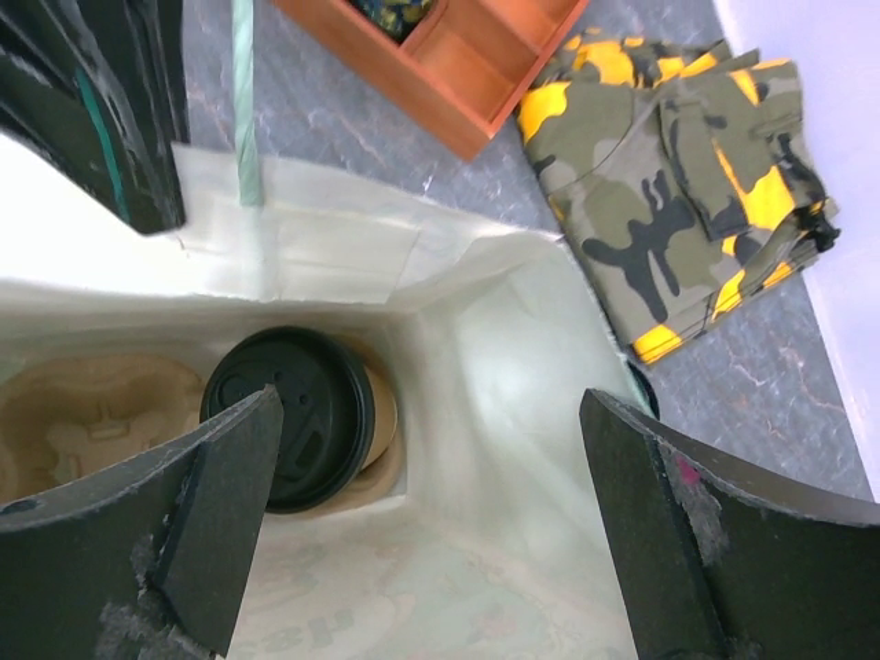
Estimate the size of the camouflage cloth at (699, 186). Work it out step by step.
True size: about 26.9 cm
Edges: (623, 39), (755, 295)
Size in the image = sqrt((755 - 623)^2 + (295 - 39)^2) = 288 px
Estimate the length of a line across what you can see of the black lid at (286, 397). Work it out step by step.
True size: about 8.0 cm
Edges: (245, 339), (347, 482)
Size in the image = sqrt((347 - 245)^2 + (482 - 339)^2) = 176 px
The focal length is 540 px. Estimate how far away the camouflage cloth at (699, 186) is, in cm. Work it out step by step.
Distance = focal length * true size / size in the image = 540 * 26.9 / 288 = 50.4 cm
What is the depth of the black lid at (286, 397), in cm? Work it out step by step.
Distance = focal length * true size / size in the image = 540 * 8.0 / 176 = 24.5 cm
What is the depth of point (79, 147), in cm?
10.6
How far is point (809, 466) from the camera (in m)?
0.53
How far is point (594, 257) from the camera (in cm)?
43.8
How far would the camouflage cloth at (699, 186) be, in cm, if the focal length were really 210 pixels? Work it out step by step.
Distance = focal length * true size / size in the image = 210 * 26.9 / 288 = 19.6 cm
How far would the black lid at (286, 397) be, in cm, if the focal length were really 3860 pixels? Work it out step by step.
Distance = focal length * true size / size in the image = 3860 * 8.0 / 176 = 175.5 cm
